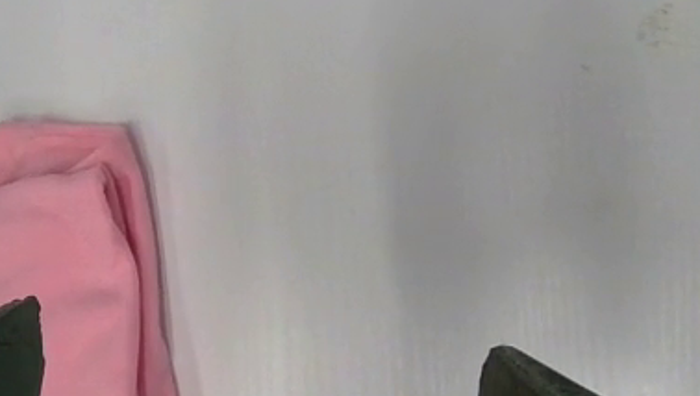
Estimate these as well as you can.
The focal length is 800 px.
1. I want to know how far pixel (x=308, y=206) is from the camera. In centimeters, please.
Its depth is about 29.0 cm.
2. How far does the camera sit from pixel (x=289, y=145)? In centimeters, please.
Estimated at 29.3 cm.
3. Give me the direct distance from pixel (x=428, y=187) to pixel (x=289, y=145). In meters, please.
About 0.054 m.
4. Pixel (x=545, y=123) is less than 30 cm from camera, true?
Yes.
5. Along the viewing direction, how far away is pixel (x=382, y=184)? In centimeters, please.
It's 27.9 cm away.
